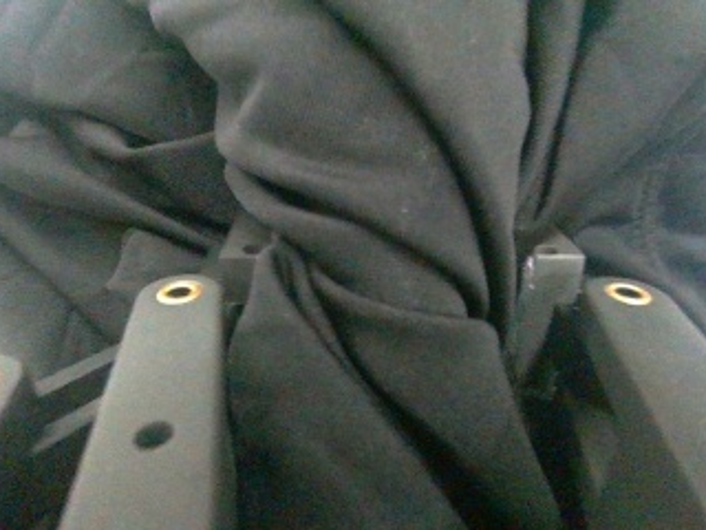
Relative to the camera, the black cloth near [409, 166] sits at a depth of 79 millimetres.
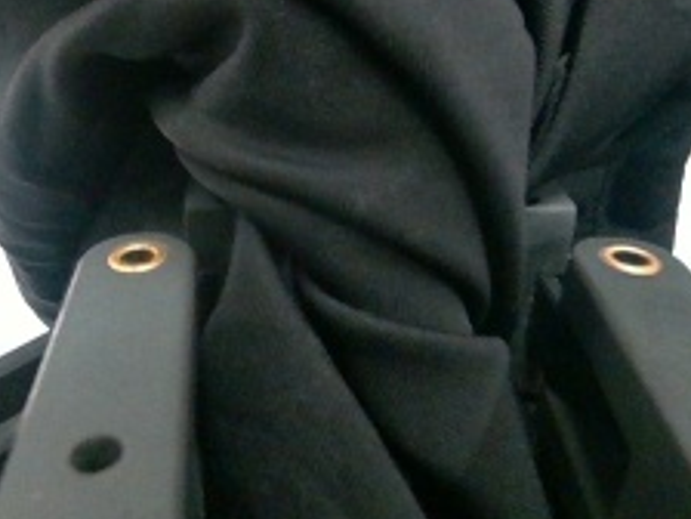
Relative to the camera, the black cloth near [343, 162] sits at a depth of 77 millimetres.
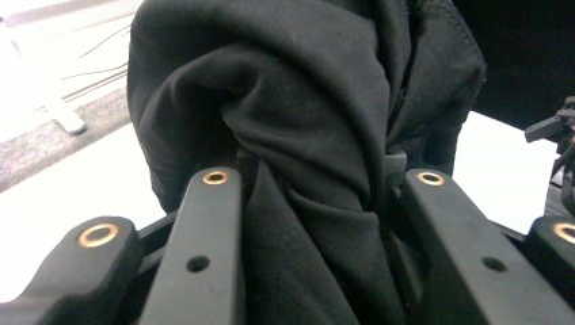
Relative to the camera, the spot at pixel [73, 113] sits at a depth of 1414 millimetres.
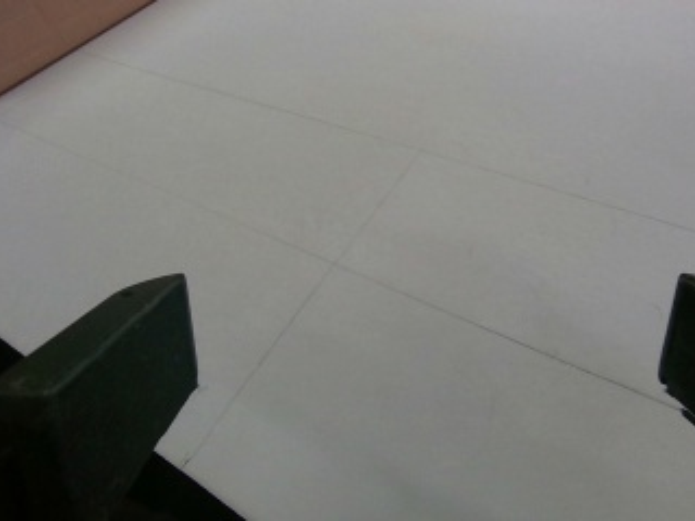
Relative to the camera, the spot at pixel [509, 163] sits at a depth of 262 millimetres.
